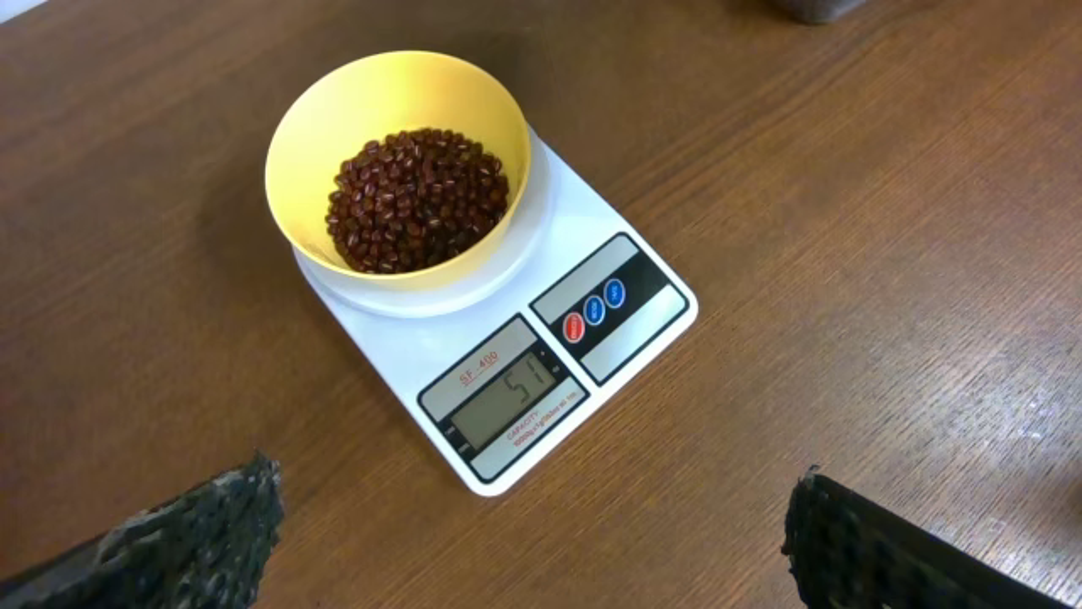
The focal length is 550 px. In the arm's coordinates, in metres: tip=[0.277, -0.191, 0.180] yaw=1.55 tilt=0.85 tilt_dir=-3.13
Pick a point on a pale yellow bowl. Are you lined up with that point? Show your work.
Pale yellow bowl: at (408, 90)
Where the gripper would land, going straight down: (552, 520)
Gap right in the picture: about -0.074 m
Gap up in the picture: about 0.204 m
Picture right, in the arm's axes = (cos(yaw), sin(yaw)) = (cos(1.55), sin(1.55)) = (0.021, 1.000)
Picture up, in the arm's axes = (-sin(yaw), cos(yaw)) = (-1.000, 0.021)
Move = gap right * picture right + gap up * picture up = -0.074 * (0.021, 1.000) + 0.204 * (-1.000, 0.021) = (-0.206, -0.070) m
Goal = tip + move = (0.277, -0.191) + (-0.206, -0.070) = (0.071, -0.261) m
Length of the move = sqrt((-0.206)^2 + (-0.070)^2) = 0.218 m
Lined up (within 0.02 m)? 0.218 >= 0.02, so no
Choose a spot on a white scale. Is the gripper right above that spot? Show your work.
White scale: at (509, 349)
Where the gripper would land, going straight down: (552, 520)
Gap right in the picture: about -0.022 m
Gap up in the picture: about 0.081 m
Picture right, in the arm's axes = (cos(yaw), sin(yaw)) = (cos(1.55), sin(1.55)) = (0.021, 1.000)
Picture up, in the arm's axes = (-sin(yaw), cos(yaw)) = (-1.000, 0.021)
Move = gap right * picture right + gap up * picture up = -0.022 * (0.021, 1.000) + 0.081 * (-1.000, 0.021) = (-0.081, -0.020) m
Goal = tip + move = (0.277, -0.191) + (-0.081, -0.020) = (0.196, -0.211) m
Length of the move = sqrt((-0.081)^2 + (-0.020)^2) = 0.083 m
Lined up (within 0.02 m)? 0.083 >= 0.02, so no
